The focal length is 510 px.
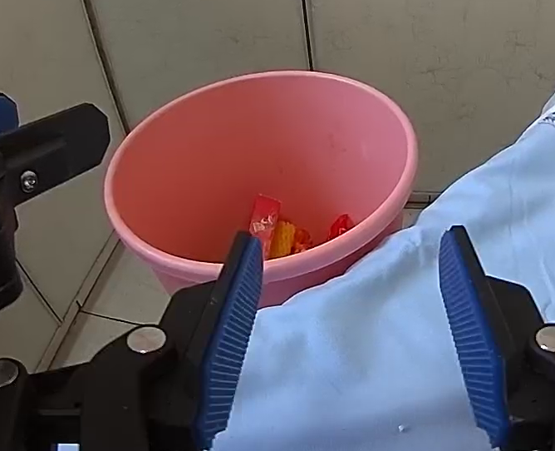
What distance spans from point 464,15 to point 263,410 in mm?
612

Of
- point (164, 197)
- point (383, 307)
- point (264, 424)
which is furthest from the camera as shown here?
point (164, 197)

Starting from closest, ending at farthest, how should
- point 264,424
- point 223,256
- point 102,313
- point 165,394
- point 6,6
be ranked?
1. point 165,394
2. point 264,424
3. point 223,256
4. point 6,6
5. point 102,313

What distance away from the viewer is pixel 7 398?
2.85 inches

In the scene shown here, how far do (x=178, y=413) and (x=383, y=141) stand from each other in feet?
1.11

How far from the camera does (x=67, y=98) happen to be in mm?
770

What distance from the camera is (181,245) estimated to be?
1.471ft

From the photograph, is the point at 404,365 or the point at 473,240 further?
the point at 473,240

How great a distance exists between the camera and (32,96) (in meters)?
0.69

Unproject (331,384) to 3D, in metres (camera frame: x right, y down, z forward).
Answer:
(0.023, 0.075, 0.233)

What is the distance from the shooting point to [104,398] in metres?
0.07

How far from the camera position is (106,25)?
78.9cm

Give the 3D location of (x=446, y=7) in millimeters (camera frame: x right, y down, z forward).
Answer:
(232, -297, 631)

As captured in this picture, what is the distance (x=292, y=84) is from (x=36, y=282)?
56.2cm

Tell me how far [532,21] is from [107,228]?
2.652ft

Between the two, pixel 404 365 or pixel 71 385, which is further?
pixel 404 365

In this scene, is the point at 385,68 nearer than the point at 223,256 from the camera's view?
No

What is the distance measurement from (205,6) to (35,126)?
26.50 inches

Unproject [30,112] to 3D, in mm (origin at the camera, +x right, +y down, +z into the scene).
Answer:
(-374, -147, 691)

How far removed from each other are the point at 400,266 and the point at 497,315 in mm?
184

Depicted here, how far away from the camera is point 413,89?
0.74 metres

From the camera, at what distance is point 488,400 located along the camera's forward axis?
0.08 metres

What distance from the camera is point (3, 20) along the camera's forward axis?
23.55 inches
